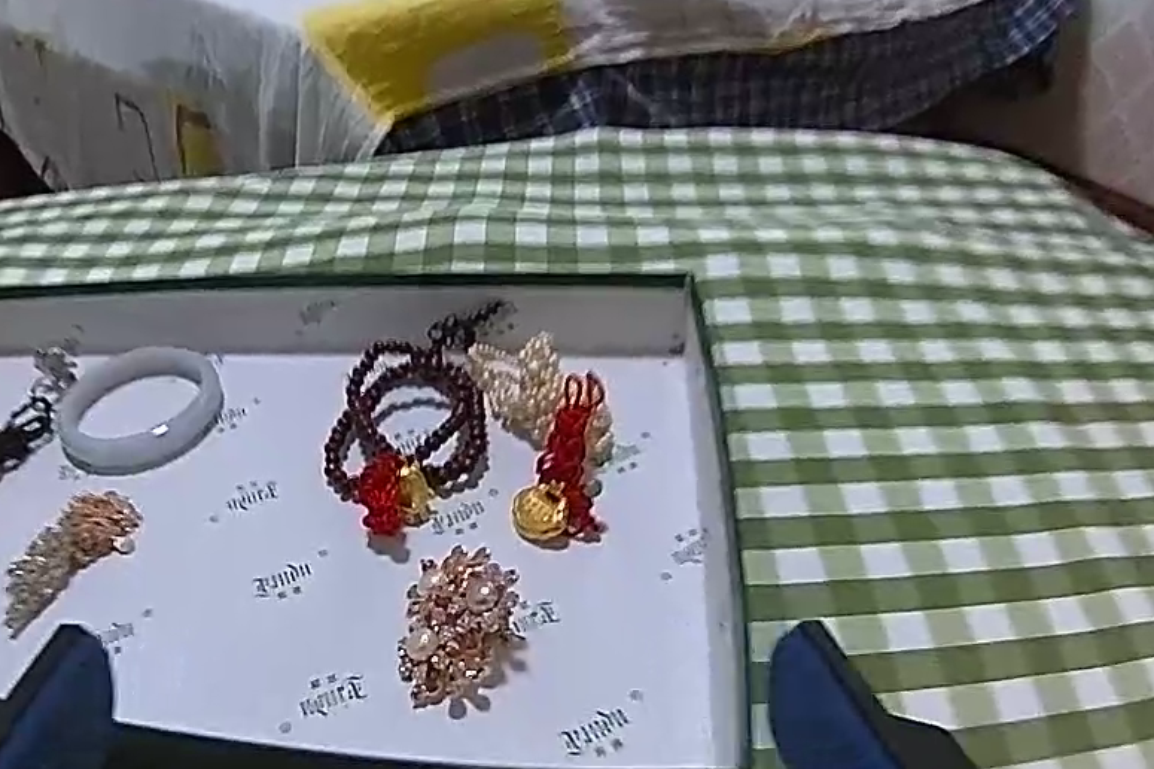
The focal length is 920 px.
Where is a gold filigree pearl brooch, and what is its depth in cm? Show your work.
Position in the image: (462, 604)
Edge pixels: (408, 627), (517, 627)
Size in pixels = 517 − 408 = 109 px
Actual size ≈ 3.1 cm
Depth = focal length × actual size / size in pixels = 920 × 3.1 / 109 = 26.2 cm
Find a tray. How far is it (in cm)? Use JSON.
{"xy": [247, 625], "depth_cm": 26.8}
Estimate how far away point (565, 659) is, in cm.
24.8
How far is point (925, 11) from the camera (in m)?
0.995
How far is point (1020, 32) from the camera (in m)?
1.152
